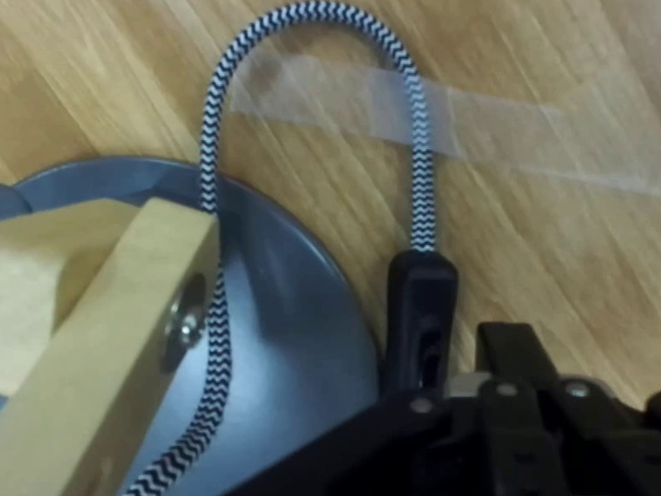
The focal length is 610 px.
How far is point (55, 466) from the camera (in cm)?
9.5
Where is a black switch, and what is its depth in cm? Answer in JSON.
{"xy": [421, 310], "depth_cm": 17.4}
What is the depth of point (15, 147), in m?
0.180
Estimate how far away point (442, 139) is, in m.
0.177
